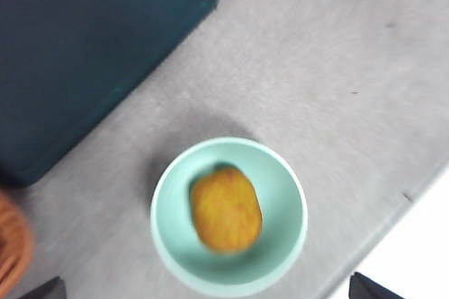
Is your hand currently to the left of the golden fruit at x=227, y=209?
Yes.
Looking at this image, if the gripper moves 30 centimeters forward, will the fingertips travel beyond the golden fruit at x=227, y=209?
Yes.
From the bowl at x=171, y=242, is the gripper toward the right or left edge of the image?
right
